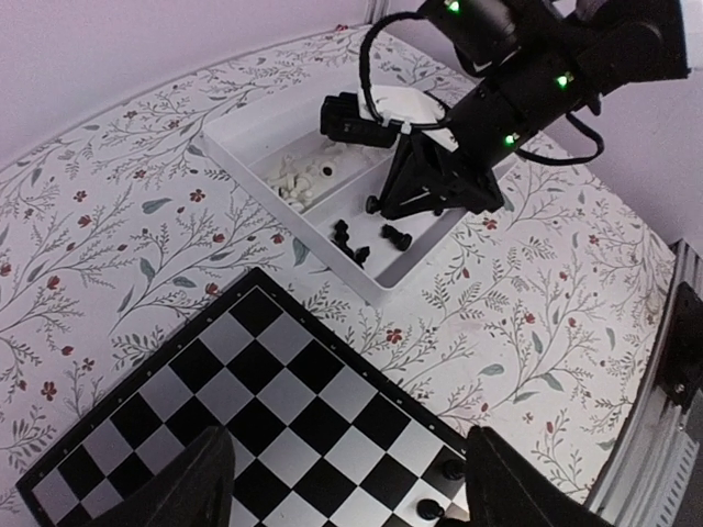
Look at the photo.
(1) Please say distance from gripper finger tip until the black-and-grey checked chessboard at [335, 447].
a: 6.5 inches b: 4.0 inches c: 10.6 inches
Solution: a
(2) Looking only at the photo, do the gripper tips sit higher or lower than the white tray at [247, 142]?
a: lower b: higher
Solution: a
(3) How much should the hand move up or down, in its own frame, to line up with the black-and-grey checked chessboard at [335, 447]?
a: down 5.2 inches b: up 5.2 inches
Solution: a
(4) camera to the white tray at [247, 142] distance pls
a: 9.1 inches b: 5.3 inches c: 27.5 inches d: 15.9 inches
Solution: d
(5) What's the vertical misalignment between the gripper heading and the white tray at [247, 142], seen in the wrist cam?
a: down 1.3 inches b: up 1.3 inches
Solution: b
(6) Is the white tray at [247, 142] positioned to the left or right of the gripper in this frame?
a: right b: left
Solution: b
